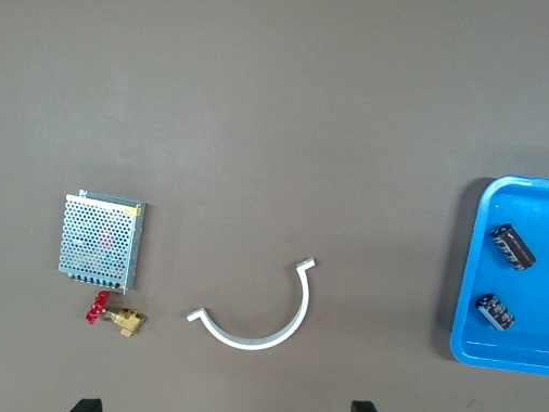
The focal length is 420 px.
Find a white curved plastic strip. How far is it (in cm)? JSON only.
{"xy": [247, 344], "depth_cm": 61.2}
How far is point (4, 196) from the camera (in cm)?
61.1
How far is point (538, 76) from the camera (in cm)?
54.2
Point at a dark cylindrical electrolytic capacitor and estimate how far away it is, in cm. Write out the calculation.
Location: (506, 237)
Endpoints: (498, 226), (528, 267)
Size in pixels = sqrt((528 - 498)^2 + (267 - 226)^2) = 51 px
Actual size: about 6.7 cm
Distance from the camera = focal length * actual size / size in pixels = 420 * 6.7 / 51 = 55.2 cm
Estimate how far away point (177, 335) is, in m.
0.635
